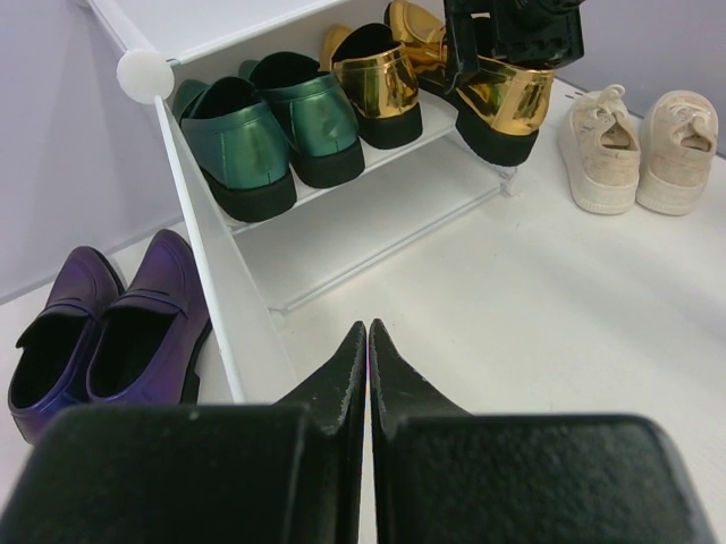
the spot at pixel (288, 57) depth (from camera) (cm): 47
viewer distance to the spot at pixel (345, 139) (cm): 47
the spot at pixel (589, 221) z-depth (cm): 62
depth reading for the spot at pixel (339, 376) (cm): 10
d(the spot at pixel (677, 162), the spot at pixel (345, 139)) (cm): 44
camera-to-spot at pixel (607, 154) distance (cm): 60
the spot at pixel (677, 162) observed depth (cm): 58
